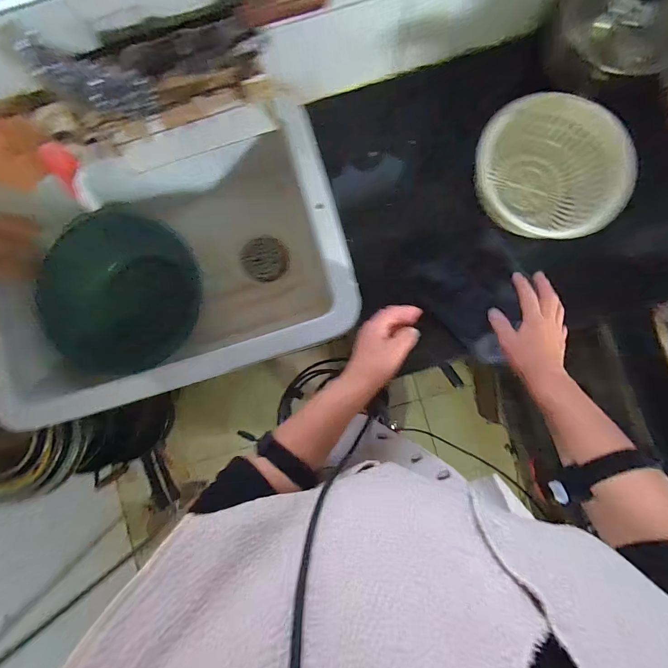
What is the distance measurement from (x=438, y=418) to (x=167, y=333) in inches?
36.72

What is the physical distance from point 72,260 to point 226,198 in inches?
12.15

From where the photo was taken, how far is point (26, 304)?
23.38 inches

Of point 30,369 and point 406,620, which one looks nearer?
point 406,620

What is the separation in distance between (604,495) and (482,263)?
34.5 centimetres

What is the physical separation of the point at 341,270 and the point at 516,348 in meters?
0.27

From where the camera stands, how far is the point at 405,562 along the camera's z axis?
20.4cm

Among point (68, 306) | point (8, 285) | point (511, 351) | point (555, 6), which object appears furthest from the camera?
point (68, 306)

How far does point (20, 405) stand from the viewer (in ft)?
1.83

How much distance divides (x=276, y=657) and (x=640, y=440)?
0.64 meters

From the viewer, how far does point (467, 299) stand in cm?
55.3

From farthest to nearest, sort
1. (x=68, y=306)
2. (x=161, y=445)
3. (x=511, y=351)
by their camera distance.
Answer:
1. (x=161, y=445)
2. (x=68, y=306)
3. (x=511, y=351)

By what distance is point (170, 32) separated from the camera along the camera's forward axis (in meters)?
0.40

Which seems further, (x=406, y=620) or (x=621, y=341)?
(x=621, y=341)

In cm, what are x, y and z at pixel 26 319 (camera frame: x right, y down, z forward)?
(-54.3, -2.6, 58.6)

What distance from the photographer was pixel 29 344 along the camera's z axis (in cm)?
58.4

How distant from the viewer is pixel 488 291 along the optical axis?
1.773 feet

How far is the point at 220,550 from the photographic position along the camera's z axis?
19.6cm

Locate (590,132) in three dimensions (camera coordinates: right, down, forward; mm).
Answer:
(391, -308, 516)

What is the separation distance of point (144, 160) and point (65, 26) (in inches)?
6.44

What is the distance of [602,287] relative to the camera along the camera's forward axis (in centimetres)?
56.8

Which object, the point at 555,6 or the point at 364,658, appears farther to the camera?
the point at 555,6

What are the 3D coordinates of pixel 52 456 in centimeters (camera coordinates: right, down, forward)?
(-61.6, 26.8, 72.7)
